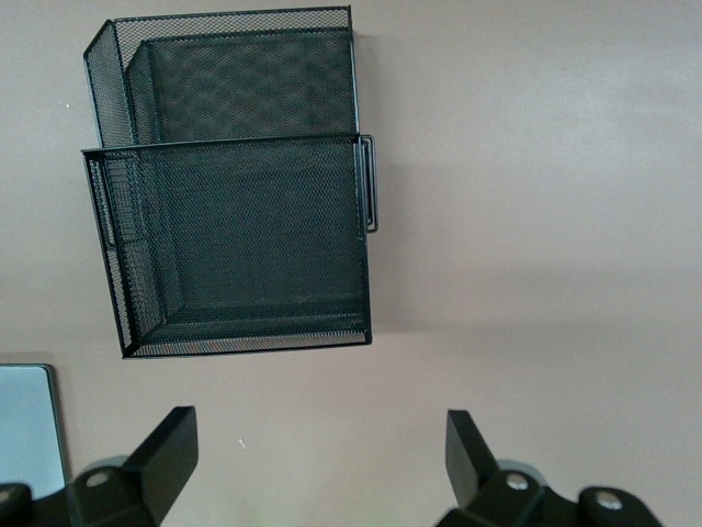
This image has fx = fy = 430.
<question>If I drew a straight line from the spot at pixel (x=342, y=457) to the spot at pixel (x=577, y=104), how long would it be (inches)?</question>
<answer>roughly 22.1 in</answer>
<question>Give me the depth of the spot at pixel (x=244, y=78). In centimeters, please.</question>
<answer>Roughly 50.2 cm from the viewpoint.</answer>
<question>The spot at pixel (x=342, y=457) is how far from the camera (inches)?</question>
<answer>I'd estimate 24.0 in.</answer>
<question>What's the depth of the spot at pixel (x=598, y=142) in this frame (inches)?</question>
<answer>Roughly 20.6 in from the viewpoint.</answer>
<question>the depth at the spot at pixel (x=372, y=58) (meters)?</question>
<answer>It's about 0.502 m away.</answer>
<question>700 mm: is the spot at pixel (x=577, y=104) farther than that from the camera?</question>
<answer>no</answer>
